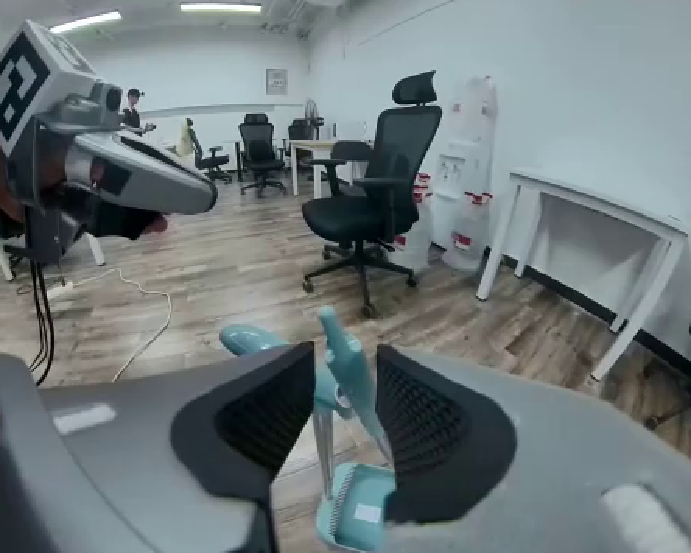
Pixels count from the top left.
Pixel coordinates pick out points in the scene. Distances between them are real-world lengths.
Q1. Distance from point <478, 206> to point <294, 47>? Reply in plain English.
A1. Around 4.76 m.

Q2. Which one is farther, camera-wise: point <195, 296> or point <240, 234>? Reply in plain English.
A2. Point <240, 234> is further.

Q3. What's the z-distance of point <203, 288> from the camera? Reply in plain English.
A3. Depth: 1.29 m.

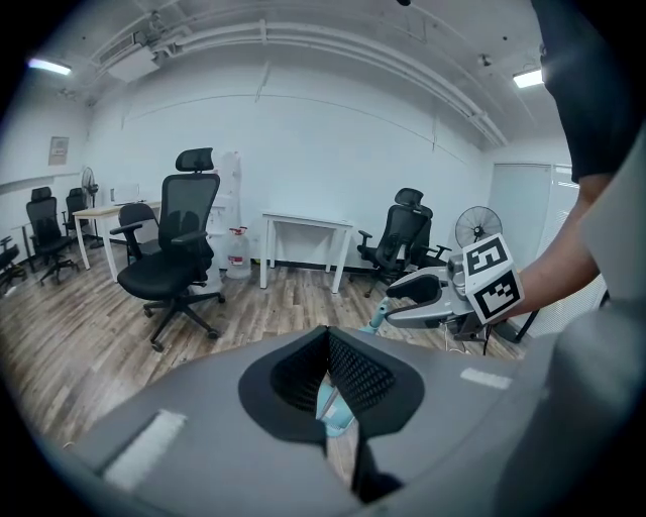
Q4. Distance from point <311, 168> to point <219, 286>? Reply in plain English.
A4. Around 1.51 m.

Q5. Which one is farther, camera-wise: point <287, 158> or point <202, 309>? Reply in plain English.
A5. Point <287, 158> is further.

Q6. What's the z-distance of point <311, 168> from the camera? Reply in plain English.
A6. Depth: 1.53 m.

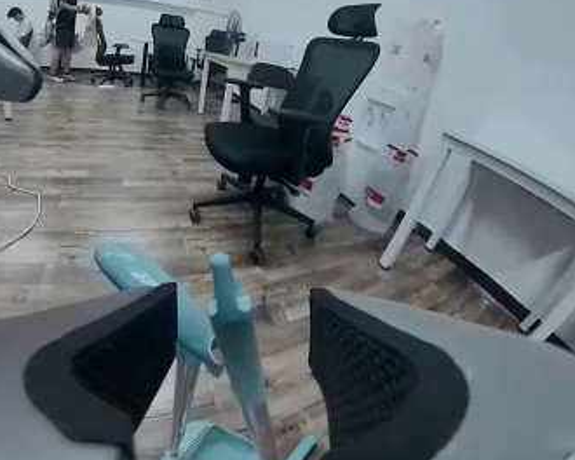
Q7. Distance from point <201, 108> to point <446, 206>? Reply in plain English.
A7. Around 2.53 m.

Q8. Which one is farther, camera-wise: point <145, 11> or point <446, 206>? Reply in plain English.
A8. Point <145, 11> is further.

Q9. What's the z-distance of point <157, 166> from the camera? Reply in plain English.
A9. Depth: 1.54 m.

